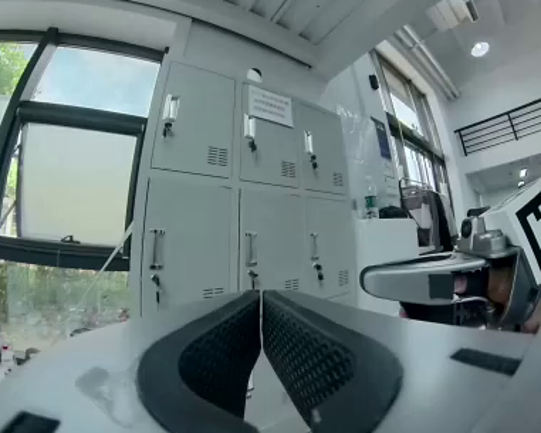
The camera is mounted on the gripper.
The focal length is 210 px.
Q1. Can you tell me which is farther away, point column 350, row 183 or point column 402, row 203? Reply in plain English.
A1. I'd go with point column 402, row 203.

Q2. For this image, determine the depth of point column 297, row 264. In cm, please. Reply in plain English.
A2. 80.1 centimeters, roughly.

Q3. Verify: point column 206, row 46 has smaller depth from the camera than point column 394, row 161. True or false?
A3. true

Q4. What's the range from the camera to point column 429, row 199, in cm? Reply in plain English.
A4. I'd estimate 216.0 centimeters.

Q5. At what distance from the camera does point column 125, row 266 appear, in cm? Reply in plain English.
A5. I'd estimate 107.2 centimeters.

